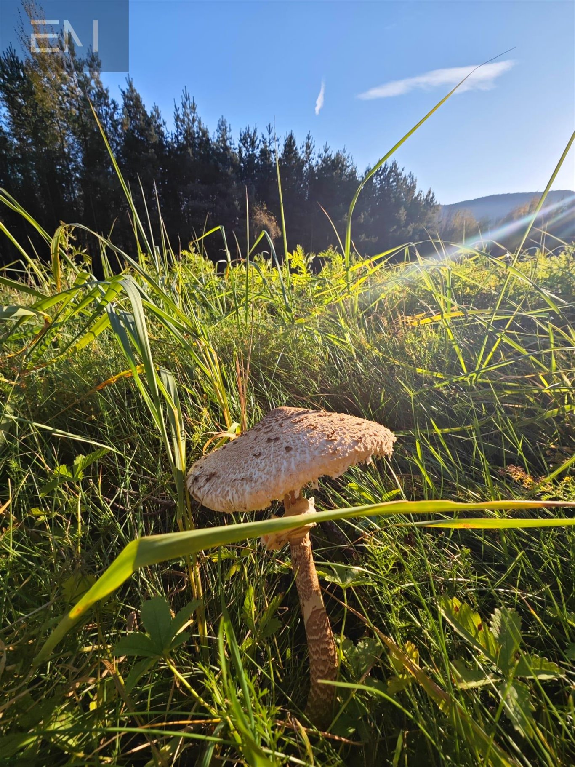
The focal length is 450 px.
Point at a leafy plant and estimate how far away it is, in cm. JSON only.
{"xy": [499, 659], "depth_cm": 31.6}
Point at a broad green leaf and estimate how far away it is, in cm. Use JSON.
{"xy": [507, 637], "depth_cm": 32.2}
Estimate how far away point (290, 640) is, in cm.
45.0
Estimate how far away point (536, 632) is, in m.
0.367
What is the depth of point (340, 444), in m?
0.350
